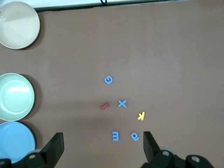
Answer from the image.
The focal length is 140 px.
What's the z-distance of the blue letters at (115, 136) from the camera?
Answer: roughly 54 cm
What lateral and vertical jog brings the TCP onto the line toward the blue letters at (115, 136)?
Answer: 3 cm right and 19 cm down
